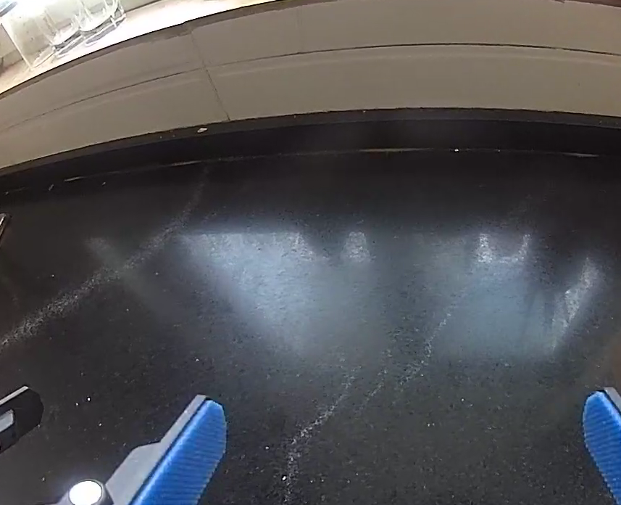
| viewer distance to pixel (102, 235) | 49.6 cm |
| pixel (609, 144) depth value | 35.7 cm |
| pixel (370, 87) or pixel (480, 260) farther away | pixel (370, 87) |
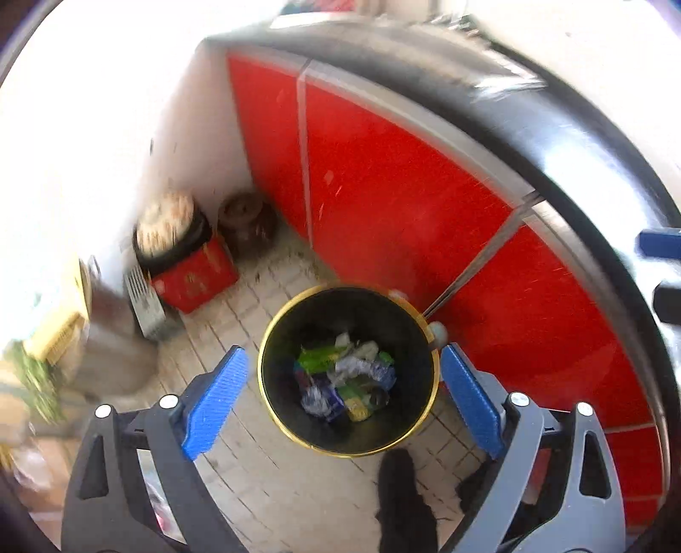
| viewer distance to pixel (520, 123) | 16.8 cm |
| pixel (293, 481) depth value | 61.9 cm |
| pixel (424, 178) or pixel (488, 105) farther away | pixel (424, 178) |
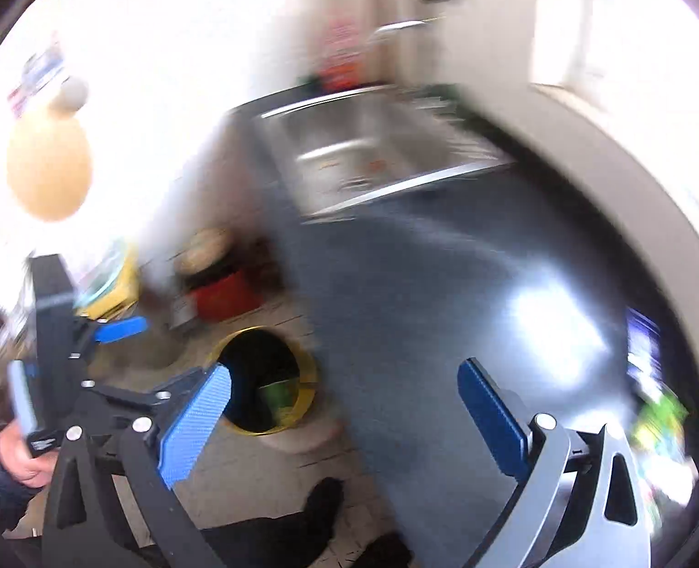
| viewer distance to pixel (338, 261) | 35.9 cm |
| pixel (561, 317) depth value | 28.4 cm |
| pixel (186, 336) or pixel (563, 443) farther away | pixel (186, 336) |
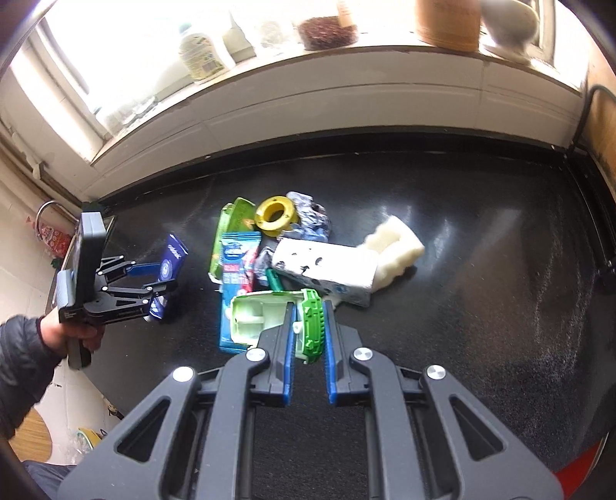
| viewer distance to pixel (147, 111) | 32.9 cm |
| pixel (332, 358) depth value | 7.7 cm |
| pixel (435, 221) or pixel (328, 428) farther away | pixel (435, 221) |
